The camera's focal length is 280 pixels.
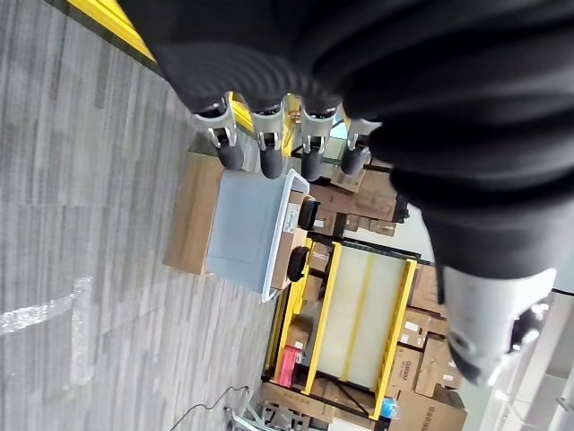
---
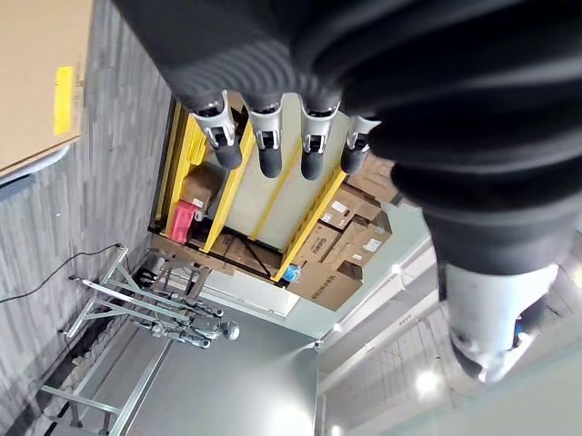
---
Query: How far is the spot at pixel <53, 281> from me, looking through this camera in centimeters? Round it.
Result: 158cm
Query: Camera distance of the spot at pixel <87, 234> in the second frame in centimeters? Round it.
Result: 169cm
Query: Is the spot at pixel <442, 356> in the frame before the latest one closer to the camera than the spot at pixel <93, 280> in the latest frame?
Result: No
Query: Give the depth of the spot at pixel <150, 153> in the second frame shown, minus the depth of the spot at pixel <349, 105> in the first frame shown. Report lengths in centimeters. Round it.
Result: 191cm
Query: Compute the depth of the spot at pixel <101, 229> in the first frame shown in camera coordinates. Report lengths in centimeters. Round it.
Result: 93cm
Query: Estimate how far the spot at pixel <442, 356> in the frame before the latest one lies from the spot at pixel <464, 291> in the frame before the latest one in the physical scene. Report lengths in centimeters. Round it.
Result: 338cm
